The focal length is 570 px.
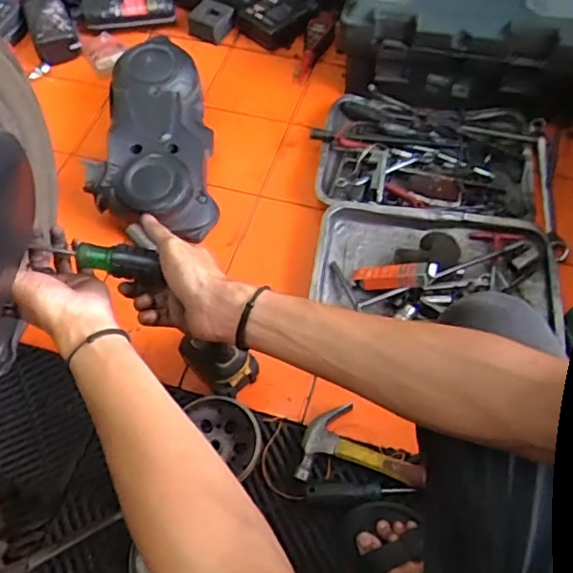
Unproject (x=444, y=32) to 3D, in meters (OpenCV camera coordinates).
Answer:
(0.274, -0.442, 1.000)

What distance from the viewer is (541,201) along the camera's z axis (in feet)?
3.319

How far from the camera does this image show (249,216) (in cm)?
102.2

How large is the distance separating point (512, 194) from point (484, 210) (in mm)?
54

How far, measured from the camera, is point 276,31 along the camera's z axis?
121.6 centimetres

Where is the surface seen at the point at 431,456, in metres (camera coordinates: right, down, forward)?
(0.147, 0.172, 0.583)

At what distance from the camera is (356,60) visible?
1.077 meters

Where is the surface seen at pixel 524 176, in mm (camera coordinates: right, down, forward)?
(422, -195, 1020)

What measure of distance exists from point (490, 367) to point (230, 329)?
0.202 metres

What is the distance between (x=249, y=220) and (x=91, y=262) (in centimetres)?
48.6

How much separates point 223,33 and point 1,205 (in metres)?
0.922

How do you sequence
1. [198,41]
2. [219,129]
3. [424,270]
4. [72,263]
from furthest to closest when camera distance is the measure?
[198,41], [219,129], [424,270], [72,263]

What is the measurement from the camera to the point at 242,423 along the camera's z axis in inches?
32.92

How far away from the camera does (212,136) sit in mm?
1093

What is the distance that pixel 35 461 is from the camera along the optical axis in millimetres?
834

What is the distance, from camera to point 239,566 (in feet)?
1.048

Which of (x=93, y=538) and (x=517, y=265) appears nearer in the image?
(x=93, y=538)

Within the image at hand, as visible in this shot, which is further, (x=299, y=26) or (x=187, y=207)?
(x=299, y=26)

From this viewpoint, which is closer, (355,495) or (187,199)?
(355,495)

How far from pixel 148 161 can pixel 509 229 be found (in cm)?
62.5

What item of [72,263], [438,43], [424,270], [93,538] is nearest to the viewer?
[72,263]

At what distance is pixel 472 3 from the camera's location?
39.99 inches

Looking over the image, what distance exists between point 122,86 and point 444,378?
0.890 metres
